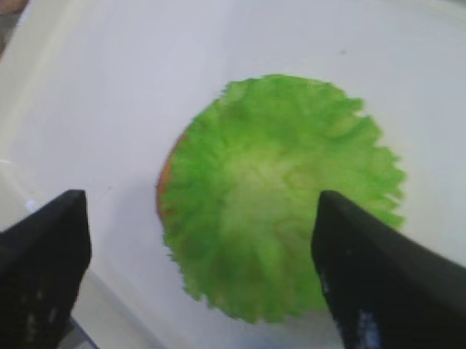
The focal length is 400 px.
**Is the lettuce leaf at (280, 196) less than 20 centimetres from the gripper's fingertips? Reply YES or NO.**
YES

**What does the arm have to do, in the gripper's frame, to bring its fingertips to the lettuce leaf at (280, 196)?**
right by 3.7 centimetres, down by 2.7 centimetres, forward by 6.1 centimetres

